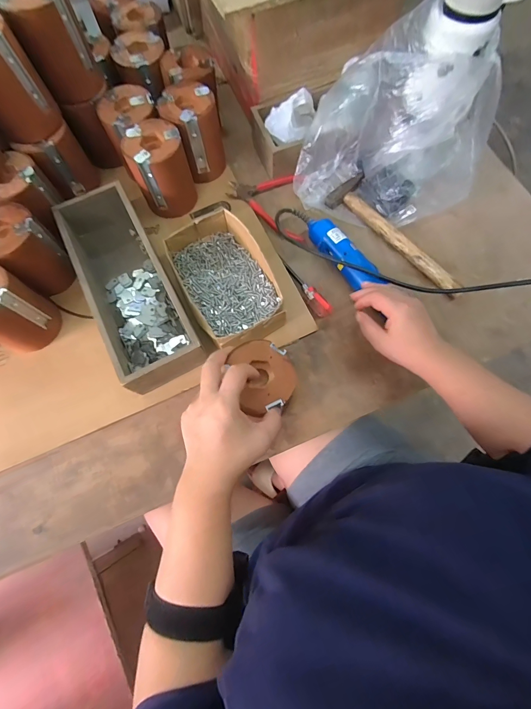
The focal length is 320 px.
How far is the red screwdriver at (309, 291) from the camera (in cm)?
46.4
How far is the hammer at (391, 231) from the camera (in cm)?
48.8
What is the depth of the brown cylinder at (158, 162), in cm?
46.8
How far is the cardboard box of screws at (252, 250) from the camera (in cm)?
44.3
